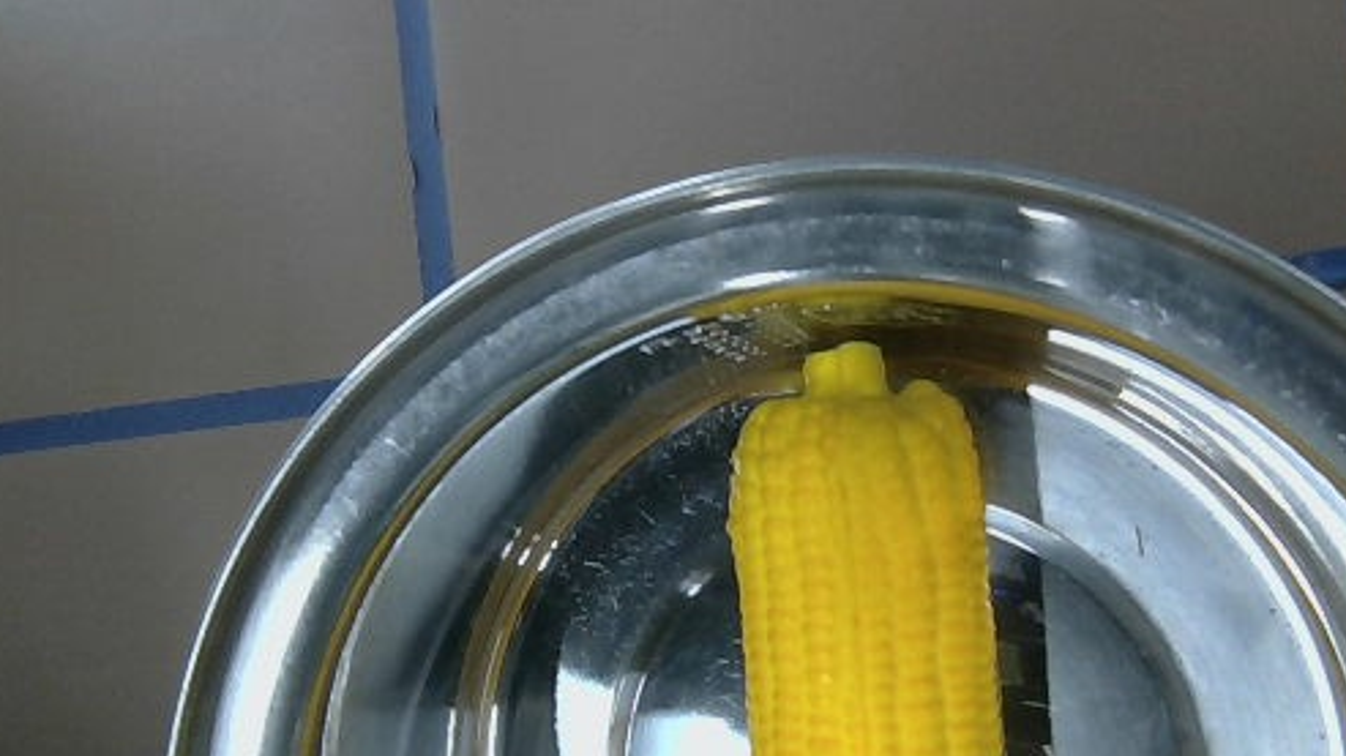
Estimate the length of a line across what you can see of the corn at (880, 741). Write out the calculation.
Actual span ≈ 4.6 cm
Edge pixels: (754, 753), (1001, 730)
Span in pixels = √((1001 − 754)² + (753 − 730)²) = 248 px
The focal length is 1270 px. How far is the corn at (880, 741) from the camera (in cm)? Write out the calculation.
Distance from the camera = focal length × actual span / span in pixels = 1270 × 4.6 / 248 = 23.6 cm
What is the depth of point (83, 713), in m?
0.378
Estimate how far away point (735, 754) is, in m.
0.303
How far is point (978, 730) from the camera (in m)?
0.230
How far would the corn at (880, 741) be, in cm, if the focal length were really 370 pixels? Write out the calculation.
Distance from the camera = focal length × actual span / span in pixels = 370 × 4.6 / 248 = 6.9 cm
